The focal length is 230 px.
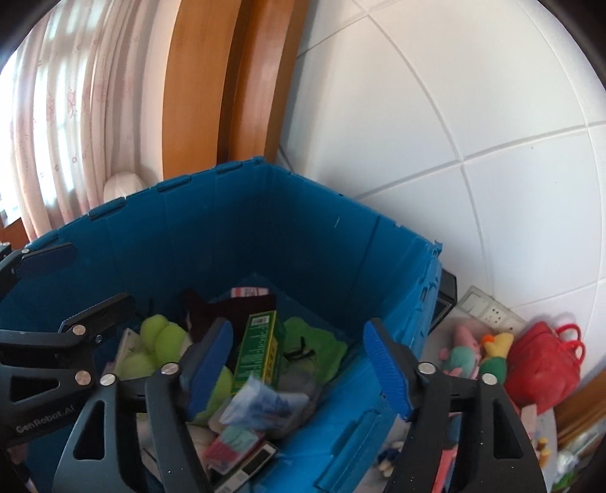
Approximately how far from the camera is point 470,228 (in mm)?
449

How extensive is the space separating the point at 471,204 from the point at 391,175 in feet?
0.677

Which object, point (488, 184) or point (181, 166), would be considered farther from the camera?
point (181, 166)

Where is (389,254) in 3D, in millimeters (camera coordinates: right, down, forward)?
(157, -4, 401)

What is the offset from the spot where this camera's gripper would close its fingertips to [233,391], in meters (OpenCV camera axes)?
(-0.100, 0.157, 0.158)

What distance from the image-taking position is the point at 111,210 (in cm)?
23.8

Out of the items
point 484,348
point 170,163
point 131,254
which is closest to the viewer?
point 131,254

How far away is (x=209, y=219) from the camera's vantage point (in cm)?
39.8

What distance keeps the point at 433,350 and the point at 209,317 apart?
566 millimetres

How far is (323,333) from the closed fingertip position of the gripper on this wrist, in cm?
37.0

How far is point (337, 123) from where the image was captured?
500mm

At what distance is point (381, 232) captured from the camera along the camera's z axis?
39.5cm

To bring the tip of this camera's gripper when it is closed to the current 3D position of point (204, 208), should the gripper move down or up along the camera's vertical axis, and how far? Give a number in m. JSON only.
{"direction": "up", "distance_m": 0.122}

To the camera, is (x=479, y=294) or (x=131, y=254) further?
(x=479, y=294)

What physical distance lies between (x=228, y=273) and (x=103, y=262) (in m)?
0.285

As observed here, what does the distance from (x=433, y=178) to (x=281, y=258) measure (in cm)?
39.9

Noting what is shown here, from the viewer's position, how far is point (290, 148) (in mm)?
598

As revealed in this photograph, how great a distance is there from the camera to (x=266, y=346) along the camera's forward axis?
0.339 metres

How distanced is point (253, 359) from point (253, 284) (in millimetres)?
251

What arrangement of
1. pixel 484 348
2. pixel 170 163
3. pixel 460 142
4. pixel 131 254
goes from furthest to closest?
pixel 170 163, pixel 484 348, pixel 460 142, pixel 131 254

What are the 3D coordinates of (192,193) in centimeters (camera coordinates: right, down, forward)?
(-18.1, -10.4, 34.7)

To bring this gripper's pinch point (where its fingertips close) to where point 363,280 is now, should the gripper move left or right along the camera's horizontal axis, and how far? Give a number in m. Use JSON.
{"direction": "right", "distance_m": 0.119}

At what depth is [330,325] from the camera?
518 millimetres

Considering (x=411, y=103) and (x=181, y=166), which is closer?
(x=411, y=103)

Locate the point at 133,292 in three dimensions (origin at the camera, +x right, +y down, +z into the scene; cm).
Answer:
(-27.8, 5.8, 30.8)

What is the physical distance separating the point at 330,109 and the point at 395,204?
0.936 ft

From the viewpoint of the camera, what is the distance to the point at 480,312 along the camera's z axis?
500 millimetres
